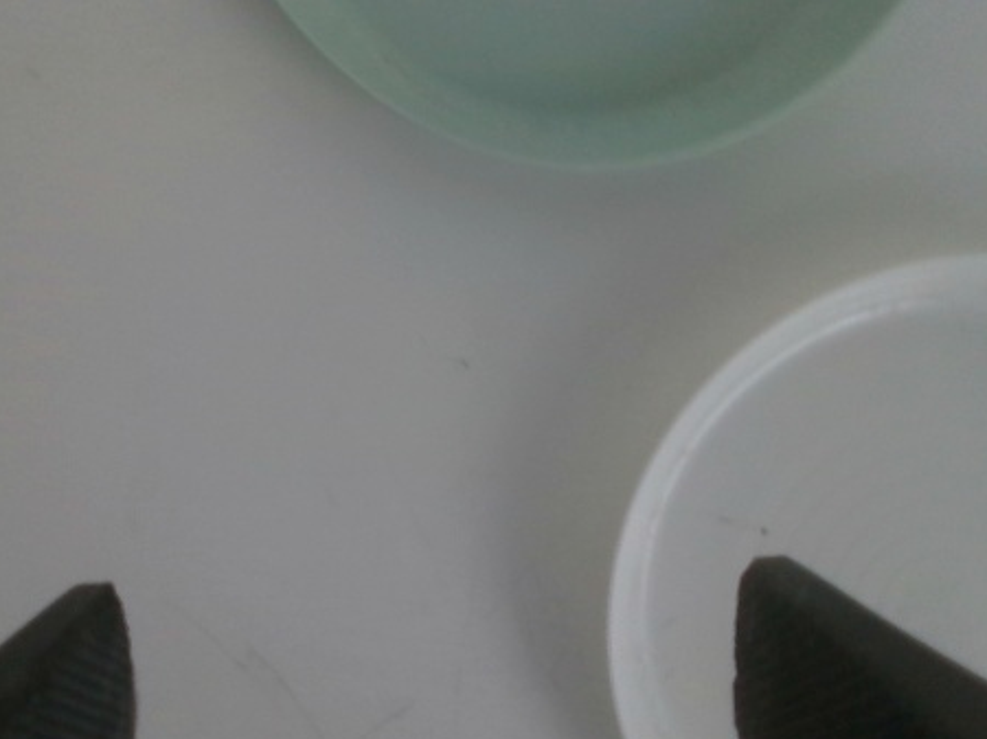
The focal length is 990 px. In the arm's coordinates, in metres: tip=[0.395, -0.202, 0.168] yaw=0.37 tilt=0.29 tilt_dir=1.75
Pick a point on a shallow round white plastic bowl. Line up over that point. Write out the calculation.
Shallow round white plastic bowl: at (887, 450)
Going straight down, the gripper lands at: (400, 472)
Offset right in the picture ≈ 0.119 m
Offset up in the picture ≈ 0.003 m
Picture right, in the arm's axes = (cos(yaw), sin(yaw)) = (cos(0.37), sin(0.37)) = (0.932, 0.362)
Picture up, in the arm's axes = (-sin(yaw), cos(yaw)) = (-0.362, 0.932)
Move = offset right · picture right + offset up · picture up = 0.119 · (0.932, 0.362) + 0.003 · (-0.362, 0.932) = (0.110, 0.046) m
Goal = tip + move = (0.395, -0.202) + (0.110, 0.046) = (0.505, -0.156) m
Distance to move = √(0.110² + 0.046²) = 0.119 m
Already lined up (within 0.02 m)? 0.119 ≥ 0.02, so no
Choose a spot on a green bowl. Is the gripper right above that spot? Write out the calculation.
Green bowl: at (560, 82)
Going straight down, the gripper lands at: (400, 472)
Offset right in the picture ≈ 0.045 m
Offset up in the picture ≈ 0.099 m
Picture right, in the arm's axes = (cos(yaw), sin(yaw)) = (cos(0.37), sin(0.37)) = (0.932, 0.362)
Picture up, in the arm's axes = (-sin(yaw), cos(yaw)) = (-0.362, 0.932)
Move = offset right · picture right + offset up · picture up = 0.045 · (0.932, 0.362) + 0.099 · (-0.362, 0.932) = (0.006, 0.109) m
Goal = tip + move = (0.395, -0.202) + (0.006, 0.109) = (0.401, -0.093) m
Distance to move = √(0.006² + 0.109²) = 0.109 m
Lined up (within 0.02 m)? 0.109 ≥ 0.02, so no
